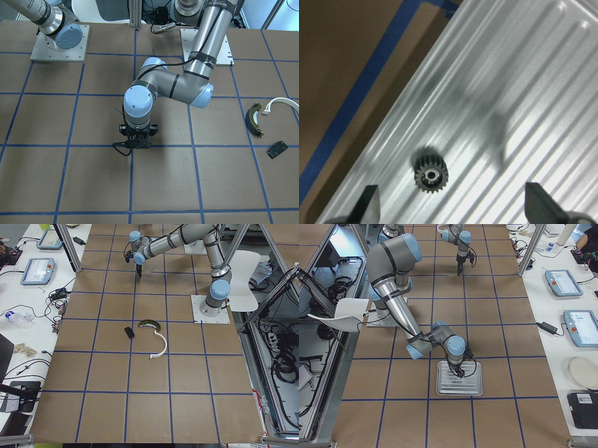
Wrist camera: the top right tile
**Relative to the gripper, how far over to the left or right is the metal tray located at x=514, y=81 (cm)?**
Estimate: 4.0 cm to the right.

